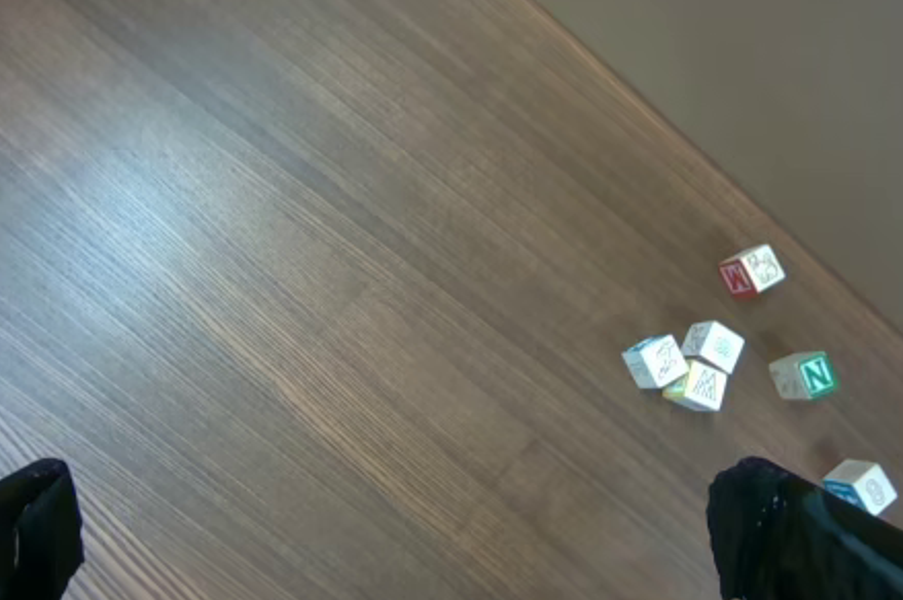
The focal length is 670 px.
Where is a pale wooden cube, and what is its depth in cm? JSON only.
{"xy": [854, 481], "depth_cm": 50.4}
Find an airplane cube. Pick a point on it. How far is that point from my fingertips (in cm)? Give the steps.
Where the fingertips would meet: at (400, 494), depth ≈ 9.5 cm
Airplane cube: at (714, 342), depth ≈ 50.2 cm
Ahead = object depth - fingertip depth = 50.2 - 9.5 = 40.7 cm
Right of the fingertips ≈ 23.3 cm
Down from the fingertips ≈ 3.0 cm
Total distance = √(ahead² + right² + down²) = √(40.7² + 23.3² + 3.0²) = 47.0 cm
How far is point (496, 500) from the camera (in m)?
0.47
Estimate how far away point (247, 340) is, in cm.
46.2
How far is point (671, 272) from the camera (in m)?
0.54
